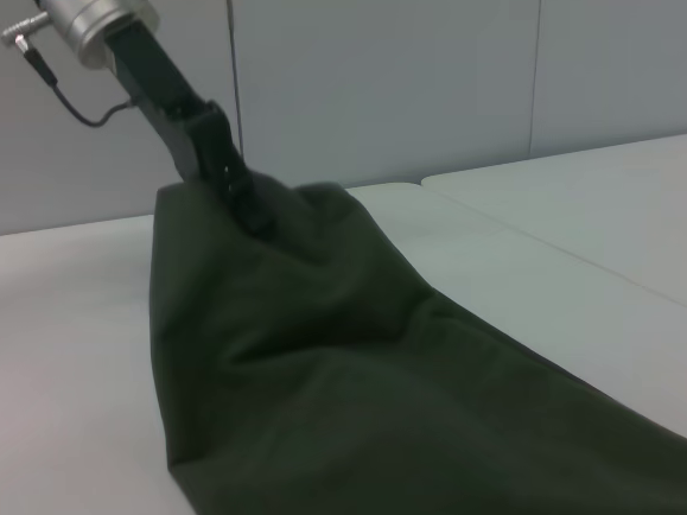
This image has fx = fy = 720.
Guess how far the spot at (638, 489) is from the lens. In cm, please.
32.6 centimetres
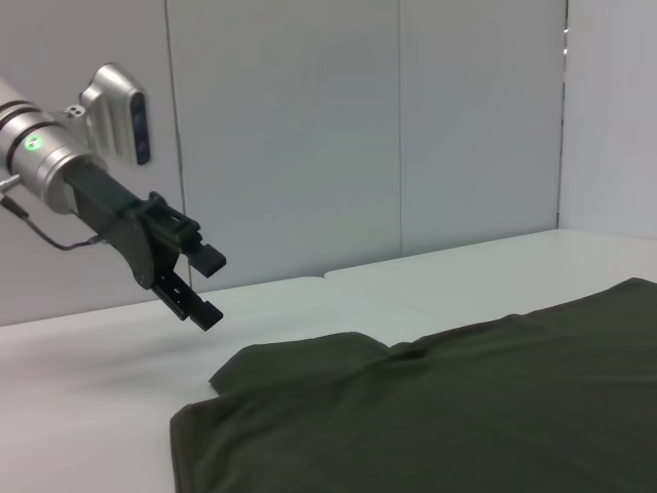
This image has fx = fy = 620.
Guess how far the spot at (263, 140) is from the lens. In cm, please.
92.5 centimetres
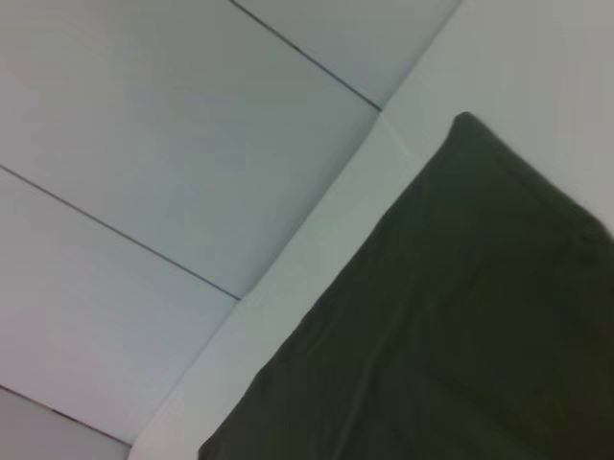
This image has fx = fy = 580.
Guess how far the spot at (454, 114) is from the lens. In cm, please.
61.4 centimetres
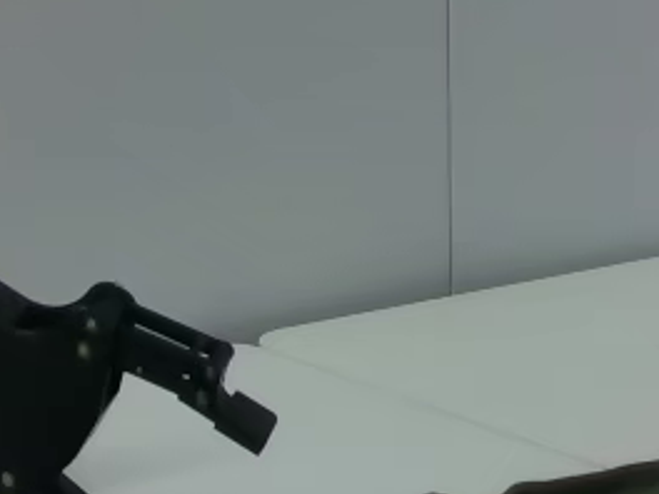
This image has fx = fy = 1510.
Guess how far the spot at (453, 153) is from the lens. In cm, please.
107.4 centimetres
